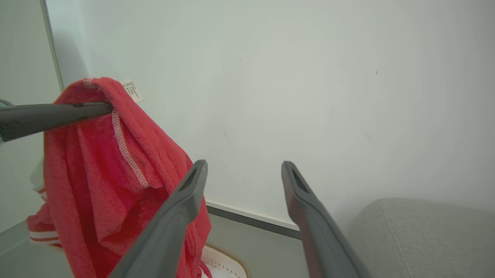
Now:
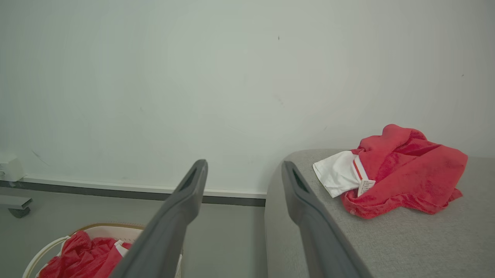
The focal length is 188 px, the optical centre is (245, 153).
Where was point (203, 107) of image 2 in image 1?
[291, 138]
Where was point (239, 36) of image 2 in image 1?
[341, 71]
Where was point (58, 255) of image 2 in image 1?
hidden
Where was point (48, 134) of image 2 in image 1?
hidden
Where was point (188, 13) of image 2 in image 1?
[291, 50]
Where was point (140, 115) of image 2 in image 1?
[230, 140]
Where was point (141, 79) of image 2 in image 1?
[238, 109]
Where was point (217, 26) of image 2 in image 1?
[319, 62]
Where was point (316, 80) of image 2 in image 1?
[429, 119]
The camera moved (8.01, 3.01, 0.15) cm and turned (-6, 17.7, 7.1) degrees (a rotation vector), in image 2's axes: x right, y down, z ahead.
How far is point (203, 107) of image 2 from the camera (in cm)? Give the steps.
Same point in image 1: (291, 138)
Lens distortion: small
With the camera's turn undone = (291, 138) rotated by (6, -17.7, -7.1) degrees = (229, 117)
Shift in x = 229 - 203 = 26 px
Pixels from centre = 229 - 245 = -16 px
Depth = (focal length * move right - pixels from centre * move ahead) / shift = (188 * 8.01 - (-16) * 0.15) / 26 = (1505.88 - (-2.4)) / 26 = 1508.28 / 26 = 58.0 cm
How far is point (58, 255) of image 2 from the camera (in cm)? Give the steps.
Same point in image 1: hidden, so can't triangulate
Depth by eye ≈ 40.6 cm
